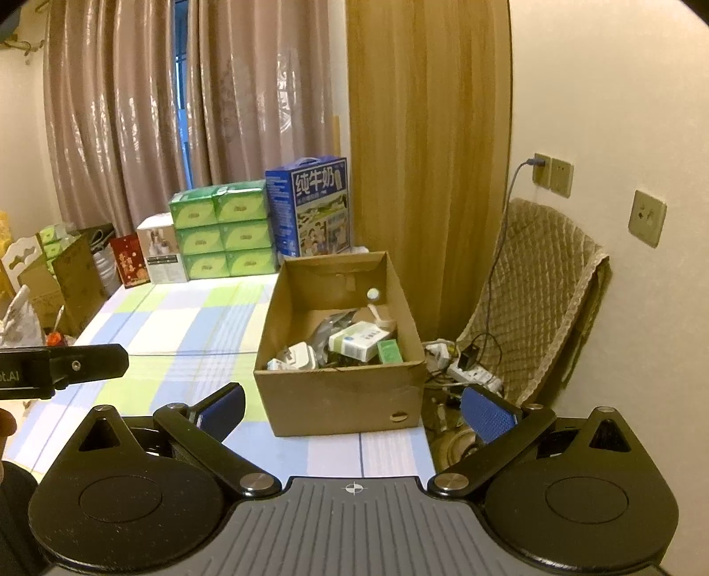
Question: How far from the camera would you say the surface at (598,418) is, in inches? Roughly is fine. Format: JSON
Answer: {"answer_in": 3}

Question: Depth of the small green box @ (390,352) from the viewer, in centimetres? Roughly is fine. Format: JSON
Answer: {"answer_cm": 52}

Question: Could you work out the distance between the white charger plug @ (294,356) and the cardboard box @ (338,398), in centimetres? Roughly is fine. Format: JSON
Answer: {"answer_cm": 12}

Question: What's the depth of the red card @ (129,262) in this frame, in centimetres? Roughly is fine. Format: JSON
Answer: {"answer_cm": 82}

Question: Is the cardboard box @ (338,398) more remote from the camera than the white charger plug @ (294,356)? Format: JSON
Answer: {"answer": false}

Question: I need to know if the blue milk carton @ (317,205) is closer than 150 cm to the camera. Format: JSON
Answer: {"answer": true}

